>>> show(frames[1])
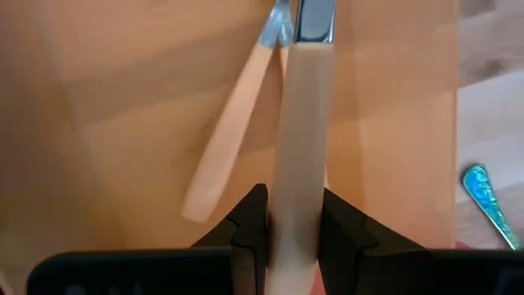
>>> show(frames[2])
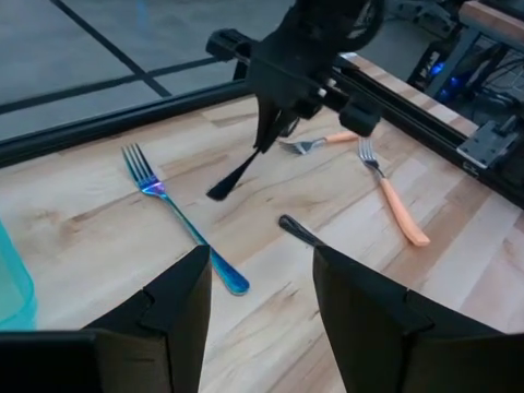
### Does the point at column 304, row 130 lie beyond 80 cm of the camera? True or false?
false

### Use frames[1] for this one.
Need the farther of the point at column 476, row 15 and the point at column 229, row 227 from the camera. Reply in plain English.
Of the point at column 476, row 15 and the point at column 229, row 227, the more remote from the camera is the point at column 476, row 15.

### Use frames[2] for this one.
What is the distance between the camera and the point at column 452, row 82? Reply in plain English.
The range from the camera to the point at column 452, row 82 is 229.1 cm.

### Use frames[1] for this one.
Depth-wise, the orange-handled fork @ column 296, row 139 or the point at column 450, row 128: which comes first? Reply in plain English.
Of the point at column 450, row 128 and the orange-handled fork @ column 296, row 139, the one nearer the lens is the orange-handled fork @ column 296, row 139.

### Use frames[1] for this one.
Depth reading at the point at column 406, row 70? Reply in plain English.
The camera sees the point at column 406, row 70 at a depth of 17.3 cm.

